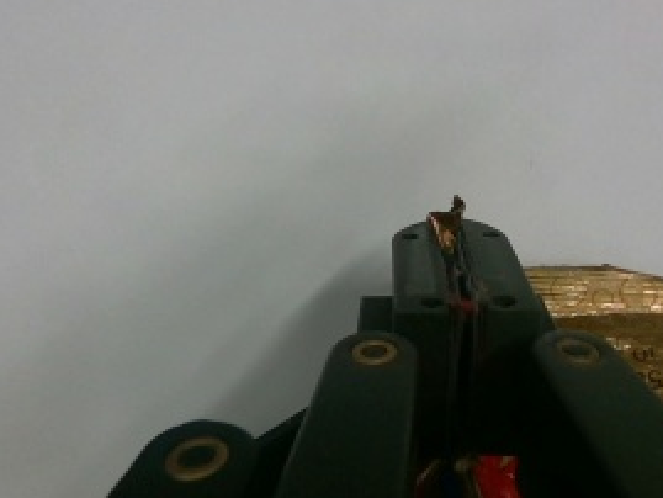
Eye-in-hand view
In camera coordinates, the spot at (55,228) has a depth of 136 mm.
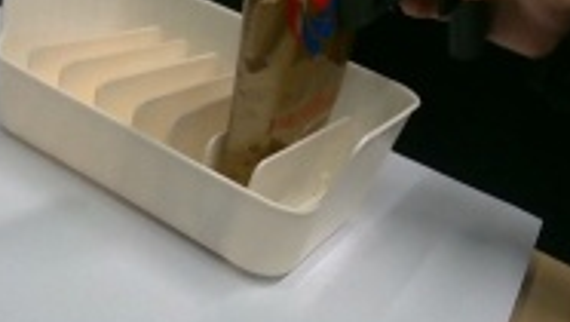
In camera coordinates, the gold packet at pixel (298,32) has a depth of 336 mm.
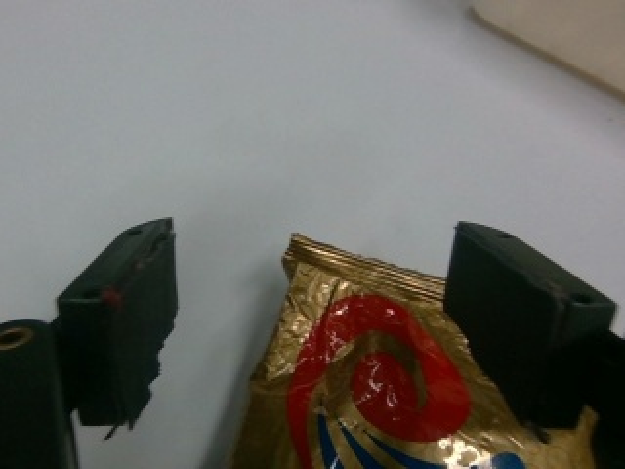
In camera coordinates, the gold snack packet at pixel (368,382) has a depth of 103 mm.
